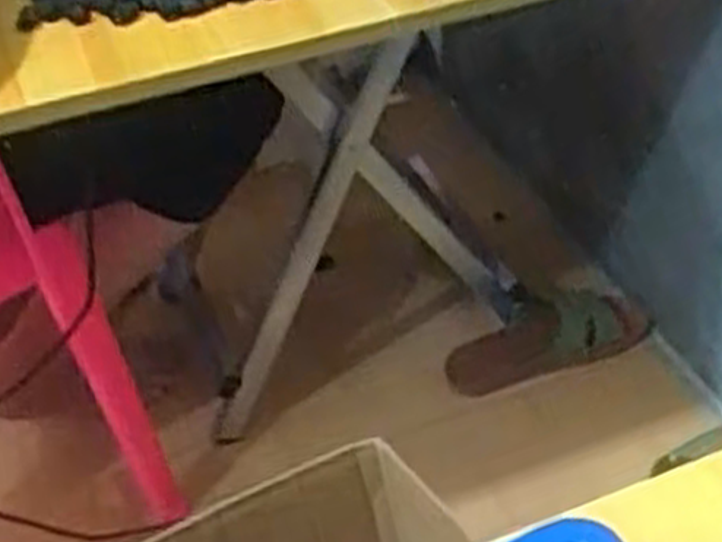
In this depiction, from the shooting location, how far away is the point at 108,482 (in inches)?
46.46

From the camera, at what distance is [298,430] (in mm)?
1203

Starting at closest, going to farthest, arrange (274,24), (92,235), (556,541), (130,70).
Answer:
(556,541) → (130,70) → (274,24) → (92,235)

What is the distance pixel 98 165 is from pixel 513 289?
50.7 cm

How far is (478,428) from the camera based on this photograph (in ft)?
4.014

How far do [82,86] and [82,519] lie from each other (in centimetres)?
51.5

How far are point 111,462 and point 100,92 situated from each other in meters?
0.515

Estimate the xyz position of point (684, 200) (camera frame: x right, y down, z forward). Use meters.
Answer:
(0.328, -0.071, 1.149)

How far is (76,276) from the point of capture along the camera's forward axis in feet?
3.161

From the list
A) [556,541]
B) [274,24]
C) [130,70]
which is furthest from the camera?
[274,24]

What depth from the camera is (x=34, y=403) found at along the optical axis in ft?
3.956

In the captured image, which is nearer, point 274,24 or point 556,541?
point 556,541

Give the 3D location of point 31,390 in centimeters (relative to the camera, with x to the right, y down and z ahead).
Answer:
(-32.7, 12.1, 119.6)

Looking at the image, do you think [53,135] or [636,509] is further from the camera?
[53,135]

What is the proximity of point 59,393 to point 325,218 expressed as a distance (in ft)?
1.088

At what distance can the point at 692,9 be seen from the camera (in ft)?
3.044

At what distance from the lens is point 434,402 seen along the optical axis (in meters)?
1.210

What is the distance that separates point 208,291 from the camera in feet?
4.457

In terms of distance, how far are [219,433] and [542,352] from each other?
350 mm

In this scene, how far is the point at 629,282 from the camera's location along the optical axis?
1.295 metres

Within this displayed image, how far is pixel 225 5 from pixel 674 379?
0.652m

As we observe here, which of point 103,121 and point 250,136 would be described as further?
point 250,136

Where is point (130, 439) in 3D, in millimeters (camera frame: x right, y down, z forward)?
(-228, 169, 1179)
